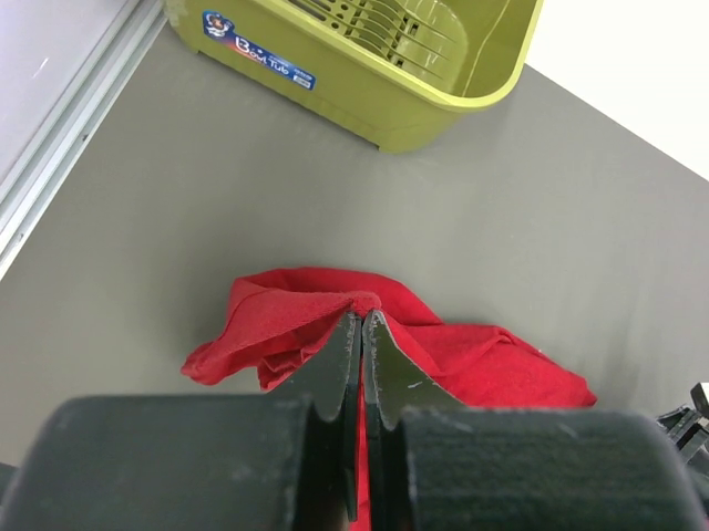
**Question:** Given 0.5m, is pixel 690,268 nearer the camera than that? Answer yes or no.
**Answer:** No.

**Question:** Given 1.1m, is pixel 141,151 nearer the camera than that? Answer yes or no.
**Answer:** Yes.

**Question:** Given 0.23m, is pixel 175,64 nearer the camera than that? Answer yes or no.
**Answer:** No.

**Question:** Given 0.69m, is pixel 132,136 nearer the camera than that? Answer yes or no.
**Answer:** Yes.

**Question:** Given 0.3m, is pixel 331,76 nearer the camera than that? Answer yes or no.
**Answer:** No.

**Question:** Given 0.65m, is pixel 111,285 nearer the camera than that? Answer yes or no.
**Answer:** Yes.

**Question:** Distance, pixel 180,311 to pixel 111,285 (m)?
**Answer:** 0.071

